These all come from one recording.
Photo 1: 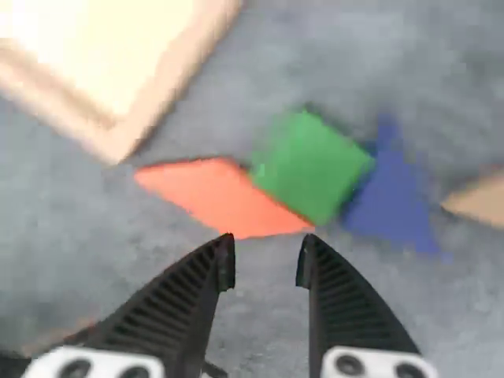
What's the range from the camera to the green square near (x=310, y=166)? Approximately 138 mm.
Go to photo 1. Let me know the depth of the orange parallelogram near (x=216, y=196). 145 mm or so.
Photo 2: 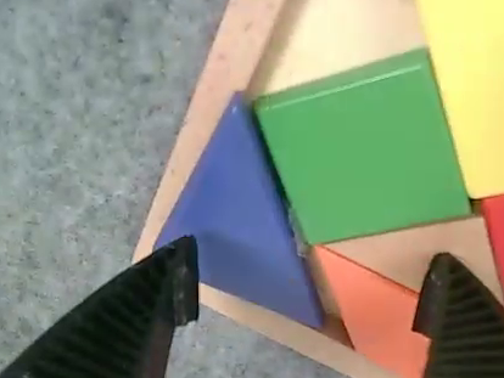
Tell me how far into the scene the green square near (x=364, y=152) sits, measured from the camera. Looks like 109 mm.
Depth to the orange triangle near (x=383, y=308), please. I'd say 129 mm.
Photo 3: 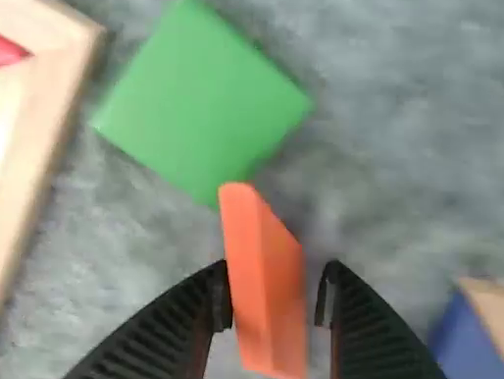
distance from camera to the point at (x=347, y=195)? Close to 114 mm.
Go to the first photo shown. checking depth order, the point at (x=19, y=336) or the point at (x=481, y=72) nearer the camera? It's the point at (x=481, y=72).
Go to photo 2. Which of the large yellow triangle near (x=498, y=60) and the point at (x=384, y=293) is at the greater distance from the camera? Farther: the point at (x=384, y=293)
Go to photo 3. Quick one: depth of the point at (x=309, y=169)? Depth: 112 mm.
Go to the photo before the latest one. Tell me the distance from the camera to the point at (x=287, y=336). It's about 142 mm away.
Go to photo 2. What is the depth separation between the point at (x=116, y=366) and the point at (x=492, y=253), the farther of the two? About 24 mm further away.
